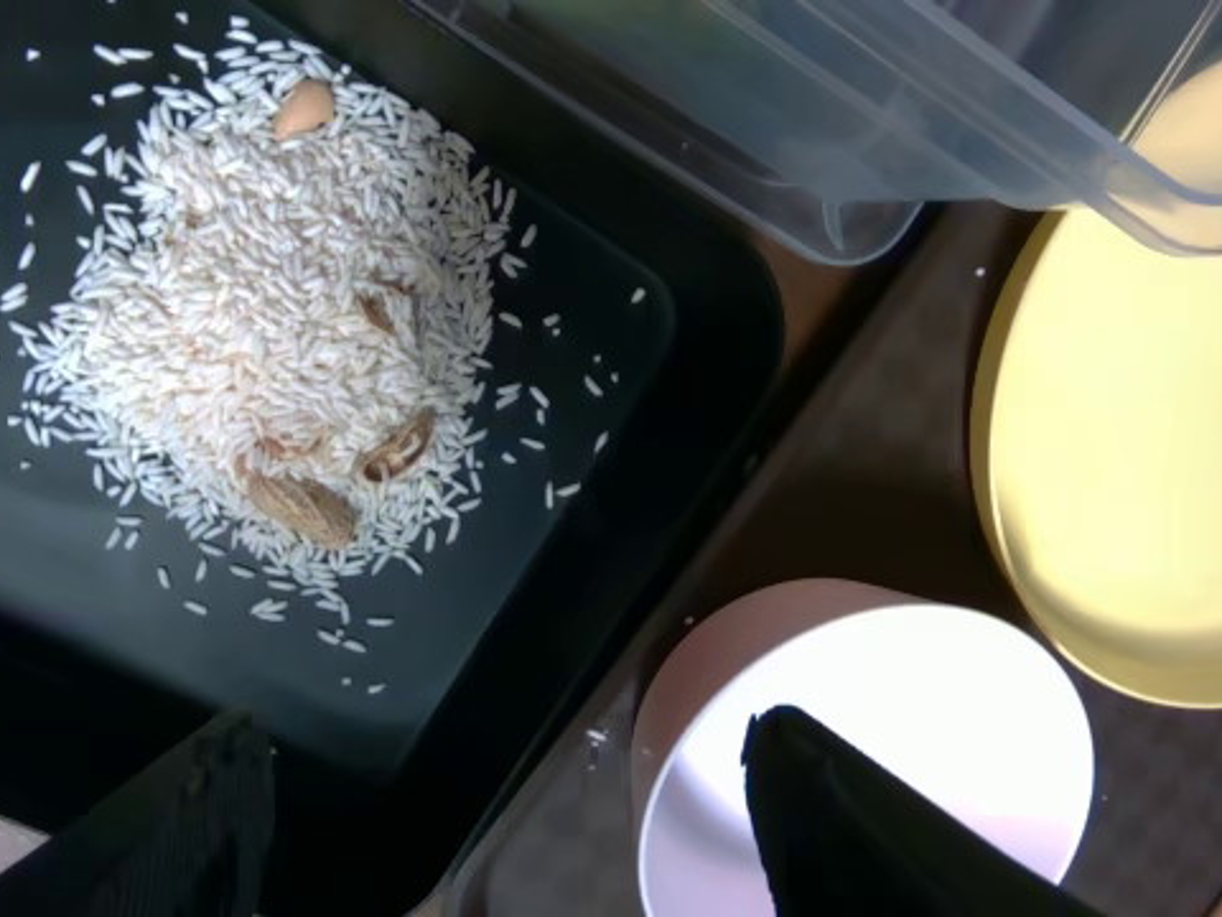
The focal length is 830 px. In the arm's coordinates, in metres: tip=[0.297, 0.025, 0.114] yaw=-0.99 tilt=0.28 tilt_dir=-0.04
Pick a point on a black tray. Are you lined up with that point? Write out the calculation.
Black tray: pixel (6, 683)
Where the gripper would land: (421, 487)
Gap right in the image ≈ -0.103 m
Gap up in the image ≈ -0.048 m
Image right, in the arm's axes = (cos(yaw), sin(yaw)) = (cos(-0.99), sin(-0.99)) = (0.549, -0.836)
Image up, in the arm's axes = (-sin(yaw), cos(yaw)) = (0.836, 0.549)
Move = gap right × image right + gap up × image up = -0.103 × (0.549, -0.836) + (-0.048) × (0.836, 0.549) = (-0.097, 0.060) m
Goal = tip + move = (0.297, 0.025) + (-0.097, 0.060) = (0.200, 0.085) m
Distance to move = √((-0.097)² + 0.060²) = 0.114 m
Lined up (within 0.02 m)? 0.114 ≥ 0.02, so no
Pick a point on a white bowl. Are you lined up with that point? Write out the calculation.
White bowl: pixel (930, 683)
Where the gripper would land: (421, 487)
Gap right in the image ≈ 0.138 m
Gap up in the image ≈ -0.056 m
Image right, in the arm's axes = (cos(yaw), sin(yaw)) = (cos(-0.99), sin(-0.99)) = (0.549, -0.836)
Image up, in the arm's axes = (-sin(yaw), cos(yaw)) = (0.836, 0.549)
Move = gap right × image right + gap up × image up = 0.138 × (0.549, -0.836) + (-0.056) × (0.836, 0.549) = (0.029, -0.146) m
Goal = tip + move = (0.297, 0.025) + (0.029, -0.146) = (0.326, -0.121) m
Distance to move = √(0.029² + (-0.146)²) = 0.149 m
Lined up (within 0.02 m)? 0.149 ≥ 0.02, so no
